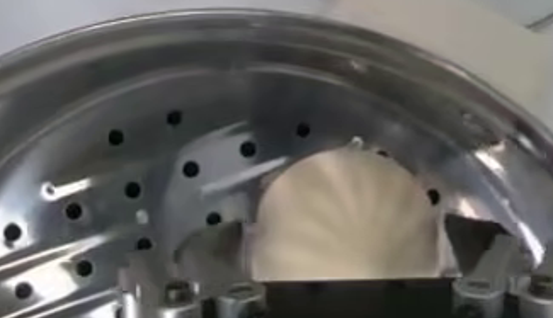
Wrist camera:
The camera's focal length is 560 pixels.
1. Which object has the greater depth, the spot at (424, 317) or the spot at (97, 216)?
The spot at (97, 216)
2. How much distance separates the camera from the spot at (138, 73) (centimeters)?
22.6 cm
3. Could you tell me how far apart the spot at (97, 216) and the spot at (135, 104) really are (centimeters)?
4.9 cm
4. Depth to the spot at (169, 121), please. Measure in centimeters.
24.5 cm
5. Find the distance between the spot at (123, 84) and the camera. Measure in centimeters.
22.8 cm
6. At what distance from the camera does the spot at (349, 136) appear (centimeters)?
24.1 cm
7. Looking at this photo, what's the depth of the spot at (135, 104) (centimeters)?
23.7 cm
